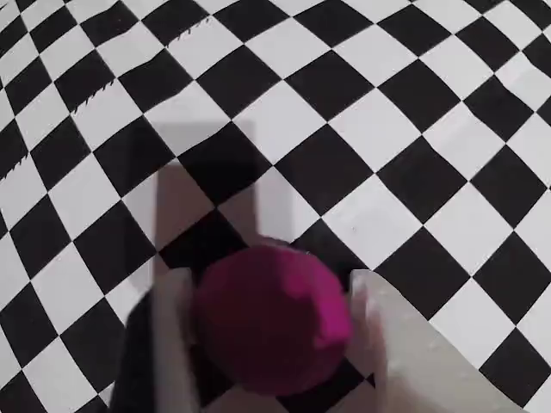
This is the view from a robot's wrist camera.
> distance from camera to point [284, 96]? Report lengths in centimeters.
Somewhere near 14.0 centimeters.
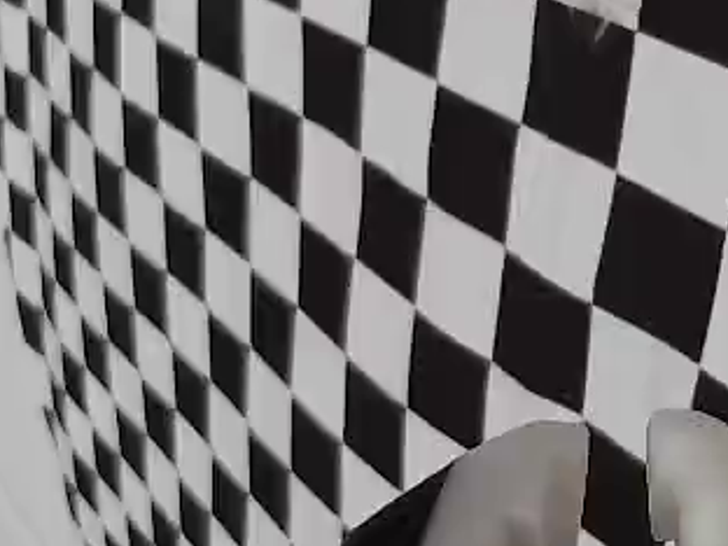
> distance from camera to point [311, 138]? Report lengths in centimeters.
Somewhere near 23.5 centimeters.
